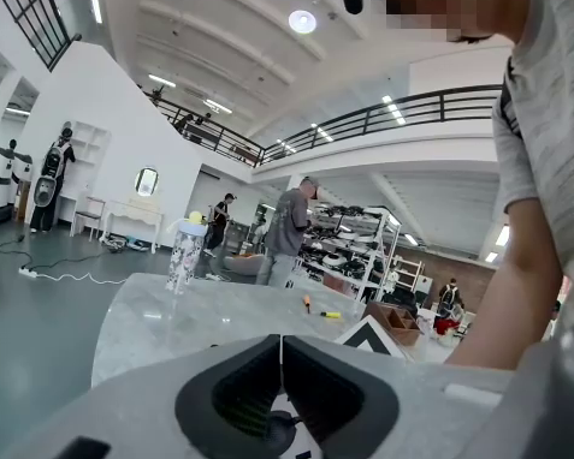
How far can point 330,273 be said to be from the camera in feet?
8.60

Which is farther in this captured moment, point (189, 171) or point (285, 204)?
point (189, 171)

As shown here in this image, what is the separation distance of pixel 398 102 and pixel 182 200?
13.929 ft

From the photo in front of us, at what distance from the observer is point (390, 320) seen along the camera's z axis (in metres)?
0.64

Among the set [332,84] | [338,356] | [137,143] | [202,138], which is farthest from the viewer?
[202,138]

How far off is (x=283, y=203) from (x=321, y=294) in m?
1.14

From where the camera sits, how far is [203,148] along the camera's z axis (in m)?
4.58

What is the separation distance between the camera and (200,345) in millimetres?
290

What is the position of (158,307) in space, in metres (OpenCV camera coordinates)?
(-0.310, 0.182, 0.354)

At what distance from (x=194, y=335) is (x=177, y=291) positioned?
0.575ft

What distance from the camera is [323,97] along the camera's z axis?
3.71 m

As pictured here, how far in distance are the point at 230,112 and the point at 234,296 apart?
6288 mm

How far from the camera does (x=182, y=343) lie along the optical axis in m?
0.28

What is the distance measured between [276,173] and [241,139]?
2.18 metres

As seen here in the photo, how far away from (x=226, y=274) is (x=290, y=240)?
193.3cm

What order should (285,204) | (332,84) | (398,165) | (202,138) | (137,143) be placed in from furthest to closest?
(202,138), (332,84), (137,143), (398,165), (285,204)

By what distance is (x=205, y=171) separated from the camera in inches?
195.25

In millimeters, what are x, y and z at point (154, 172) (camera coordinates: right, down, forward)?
(-2472, -1130, 2917)

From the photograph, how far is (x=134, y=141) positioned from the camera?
101.68 inches

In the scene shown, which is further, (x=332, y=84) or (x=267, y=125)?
(x=267, y=125)

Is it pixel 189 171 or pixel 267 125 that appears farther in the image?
pixel 267 125

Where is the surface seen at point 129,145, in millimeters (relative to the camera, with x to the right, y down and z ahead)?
(-2832, -1600, 2541)

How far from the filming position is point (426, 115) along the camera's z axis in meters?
2.07
